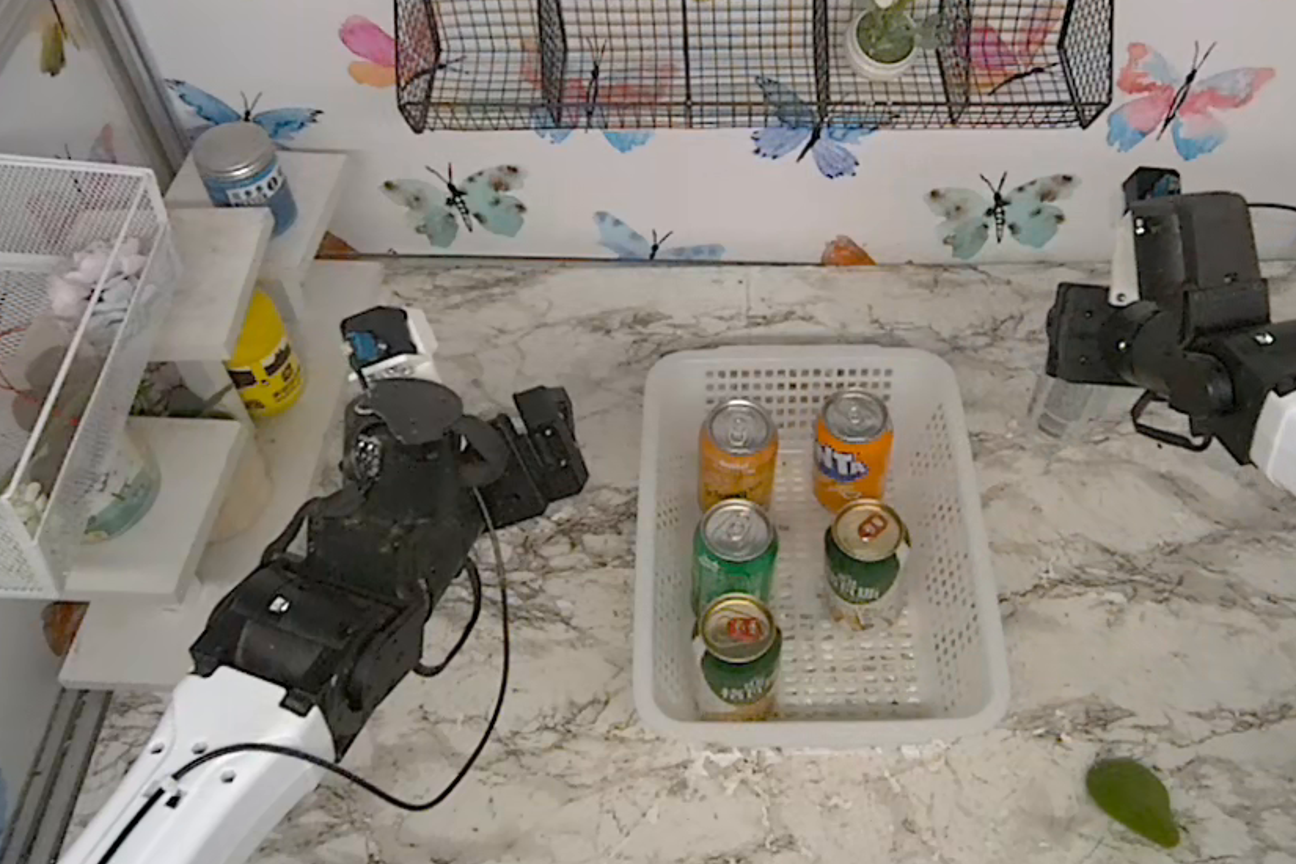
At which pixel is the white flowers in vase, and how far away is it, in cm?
(882, 38), 97.4 cm
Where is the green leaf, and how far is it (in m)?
(1125, 784), 0.878 m
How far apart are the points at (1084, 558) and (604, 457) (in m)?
0.432
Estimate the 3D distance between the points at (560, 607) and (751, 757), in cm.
20.5
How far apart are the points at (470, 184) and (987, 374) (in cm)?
55.0
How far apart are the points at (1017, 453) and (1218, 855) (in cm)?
36.9
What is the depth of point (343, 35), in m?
1.071
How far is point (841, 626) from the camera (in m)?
0.950
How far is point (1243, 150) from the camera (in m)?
1.152
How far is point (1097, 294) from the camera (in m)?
0.797
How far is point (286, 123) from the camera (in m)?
1.140
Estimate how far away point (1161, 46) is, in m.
1.078
